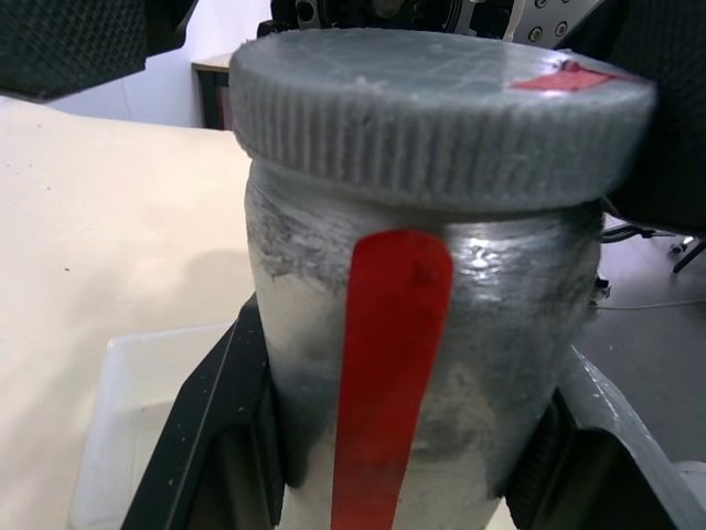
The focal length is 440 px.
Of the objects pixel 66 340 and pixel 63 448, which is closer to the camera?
pixel 63 448

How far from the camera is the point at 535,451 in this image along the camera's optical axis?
0.211 ft

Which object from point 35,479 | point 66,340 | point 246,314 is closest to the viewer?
point 246,314

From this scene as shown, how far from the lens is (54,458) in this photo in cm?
21.2

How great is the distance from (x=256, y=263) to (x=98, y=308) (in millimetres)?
303

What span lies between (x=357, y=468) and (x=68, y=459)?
216 mm

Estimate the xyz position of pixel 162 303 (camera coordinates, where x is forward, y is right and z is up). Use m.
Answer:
(0.318, -0.139, -0.027)

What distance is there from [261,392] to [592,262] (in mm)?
50

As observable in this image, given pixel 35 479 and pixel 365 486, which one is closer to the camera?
pixel 365 486

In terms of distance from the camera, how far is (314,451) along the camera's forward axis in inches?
2.50

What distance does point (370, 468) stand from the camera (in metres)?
0.061

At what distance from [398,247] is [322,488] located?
40 mm

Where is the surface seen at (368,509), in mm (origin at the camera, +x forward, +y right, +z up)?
(65, 2, -37)

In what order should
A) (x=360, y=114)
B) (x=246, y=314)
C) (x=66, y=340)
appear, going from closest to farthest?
(x=360, y=114)
(x=246, y=314)
(x=66, y=340)

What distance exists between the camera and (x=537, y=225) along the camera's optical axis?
5.5 cm

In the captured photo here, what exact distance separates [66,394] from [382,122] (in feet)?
0.892

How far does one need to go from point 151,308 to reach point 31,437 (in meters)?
0.110

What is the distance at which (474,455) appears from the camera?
0.060 metres

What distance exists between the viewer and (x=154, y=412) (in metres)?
0.234

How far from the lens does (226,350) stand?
0.223 ft

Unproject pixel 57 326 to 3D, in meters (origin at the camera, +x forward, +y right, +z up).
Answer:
(0.292, -0.200, -0.041)

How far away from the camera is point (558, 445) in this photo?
2.40 inches

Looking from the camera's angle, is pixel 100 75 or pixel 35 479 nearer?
pixel 100 75
